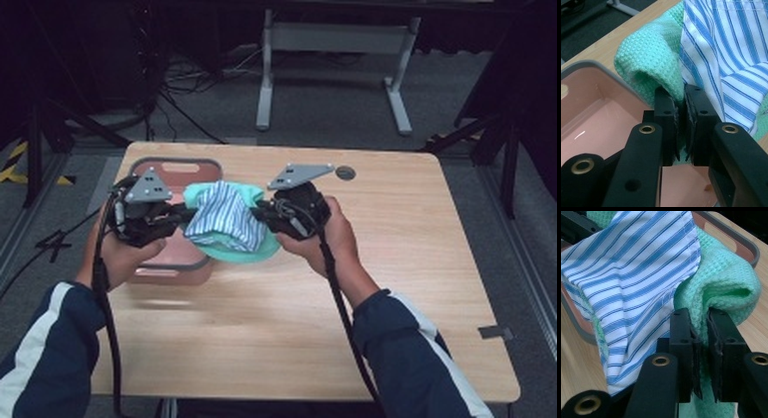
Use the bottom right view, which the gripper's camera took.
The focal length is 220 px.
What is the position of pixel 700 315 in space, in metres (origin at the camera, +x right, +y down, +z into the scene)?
(0.016, 0.000, 0.094)

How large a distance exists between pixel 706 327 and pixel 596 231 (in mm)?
96

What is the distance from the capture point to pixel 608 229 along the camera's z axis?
128 millimetres

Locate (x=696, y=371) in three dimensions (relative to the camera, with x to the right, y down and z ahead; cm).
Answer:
(1.2, 2.2, 8.4)

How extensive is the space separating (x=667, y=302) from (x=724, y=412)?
0.055 meters

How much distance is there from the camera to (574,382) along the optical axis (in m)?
0.284

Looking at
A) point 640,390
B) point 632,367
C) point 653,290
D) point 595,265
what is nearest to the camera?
point 640,390

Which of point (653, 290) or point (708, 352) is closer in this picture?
point (708, 352)

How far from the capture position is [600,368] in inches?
11.57

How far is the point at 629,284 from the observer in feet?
0.438

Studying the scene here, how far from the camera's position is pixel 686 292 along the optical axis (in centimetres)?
10.1

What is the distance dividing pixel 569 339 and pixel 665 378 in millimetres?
297

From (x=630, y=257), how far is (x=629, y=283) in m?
0.016

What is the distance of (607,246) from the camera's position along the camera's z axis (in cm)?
13.8

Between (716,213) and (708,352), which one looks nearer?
(708,352)

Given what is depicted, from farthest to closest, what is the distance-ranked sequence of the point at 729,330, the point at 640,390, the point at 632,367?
the point at 632,367 → the point at 729,330 → the point at 640,390

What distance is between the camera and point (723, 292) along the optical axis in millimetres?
96

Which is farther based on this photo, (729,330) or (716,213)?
(716,213)

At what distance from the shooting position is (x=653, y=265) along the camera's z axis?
127 millimetres

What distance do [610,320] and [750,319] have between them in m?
0.277

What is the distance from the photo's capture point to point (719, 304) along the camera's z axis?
0.096m

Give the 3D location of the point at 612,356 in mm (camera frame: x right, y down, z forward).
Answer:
(-25, 20, 106)
